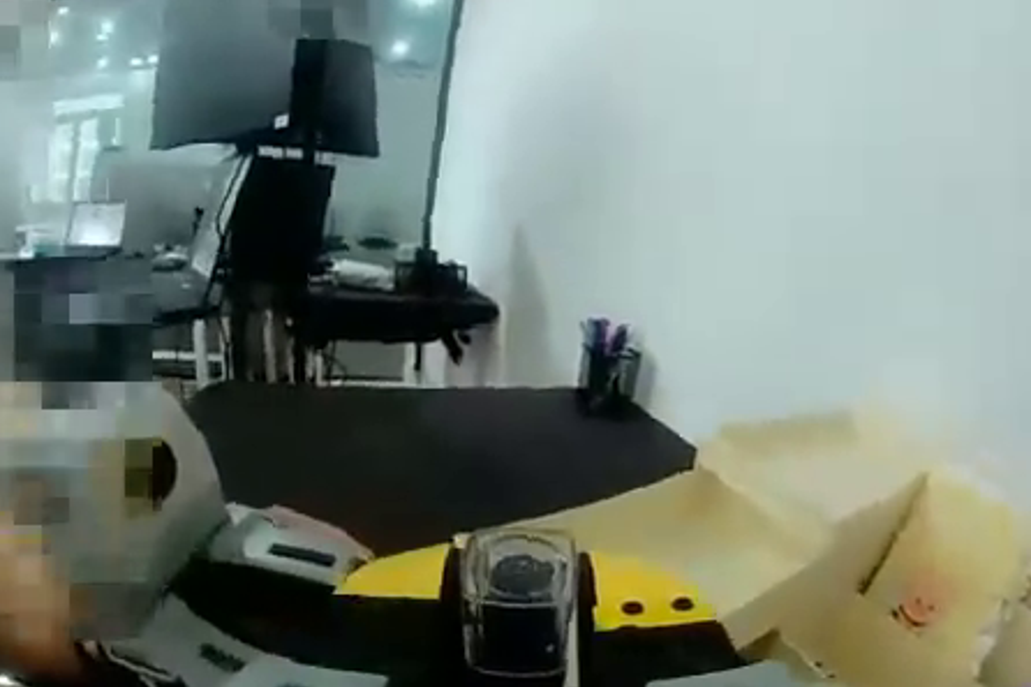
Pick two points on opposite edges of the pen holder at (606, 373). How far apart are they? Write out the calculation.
Real size ≈ 9.3 cm
Opposite edges: (579, 379), (637, 383)
Size in pixels = √((637 - 579)² + (383 - 379)²) = 58 px
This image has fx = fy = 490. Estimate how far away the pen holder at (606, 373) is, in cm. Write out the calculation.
Distance from the camera = focal length × real size / size in pixels = 490 × 9.3 / 58 = 78.6 cm
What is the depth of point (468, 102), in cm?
204.1
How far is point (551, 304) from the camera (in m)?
1.152
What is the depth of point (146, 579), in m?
0.103
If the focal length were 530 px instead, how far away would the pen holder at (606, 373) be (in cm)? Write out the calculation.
Distance from the camera = focal length × real size / size in pixels = 530 × 9.3 / 58 = 85.0 cm
